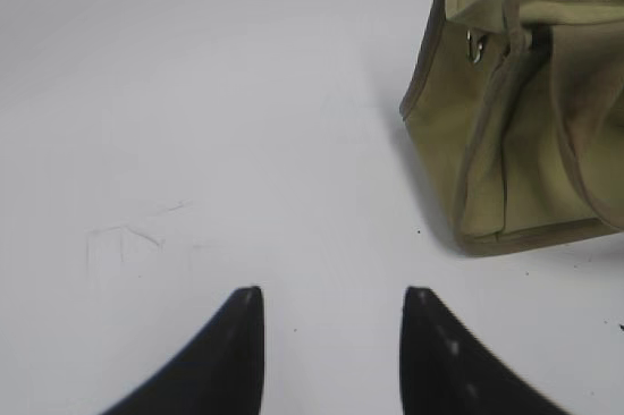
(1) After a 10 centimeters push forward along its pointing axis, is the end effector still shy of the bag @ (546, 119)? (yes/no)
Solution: yes
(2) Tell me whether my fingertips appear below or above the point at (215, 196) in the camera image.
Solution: below
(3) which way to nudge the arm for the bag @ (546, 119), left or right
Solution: right
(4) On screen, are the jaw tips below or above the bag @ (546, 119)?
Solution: below
